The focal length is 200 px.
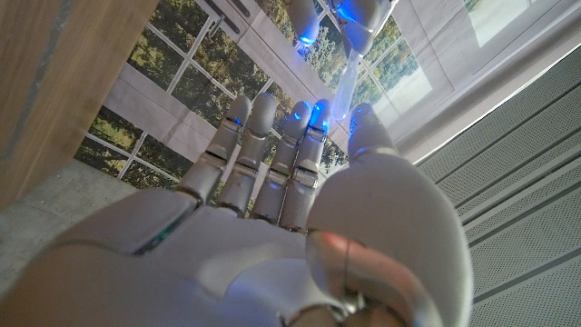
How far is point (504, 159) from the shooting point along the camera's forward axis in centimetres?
116.1

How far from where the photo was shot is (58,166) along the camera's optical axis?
1.917 feet

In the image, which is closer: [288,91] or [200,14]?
[200,14]

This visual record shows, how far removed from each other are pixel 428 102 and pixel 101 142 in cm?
106.3

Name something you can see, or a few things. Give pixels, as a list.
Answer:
- clear pipette (349,81)

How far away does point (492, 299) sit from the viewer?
91.6 cm

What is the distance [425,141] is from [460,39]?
28.9cm

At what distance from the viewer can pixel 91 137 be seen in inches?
24.80

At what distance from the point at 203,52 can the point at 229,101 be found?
0.427 ft

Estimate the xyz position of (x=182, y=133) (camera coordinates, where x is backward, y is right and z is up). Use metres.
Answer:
(-0.655, -0.359, 0.109)

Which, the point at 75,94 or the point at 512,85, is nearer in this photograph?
the point at 75,94

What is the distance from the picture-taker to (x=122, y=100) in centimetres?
58.3

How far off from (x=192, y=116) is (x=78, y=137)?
0.310 metres

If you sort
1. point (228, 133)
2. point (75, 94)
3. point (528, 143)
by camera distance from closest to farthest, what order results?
1. point (228, 133)
2. point (75, 94)
3. point (528, 143)

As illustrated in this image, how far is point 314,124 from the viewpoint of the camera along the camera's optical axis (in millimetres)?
136

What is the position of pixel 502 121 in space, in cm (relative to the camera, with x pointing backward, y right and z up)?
(-126.8, 130.2, 28.4)

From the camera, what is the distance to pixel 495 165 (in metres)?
1.178

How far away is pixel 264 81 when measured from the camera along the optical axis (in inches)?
23.47
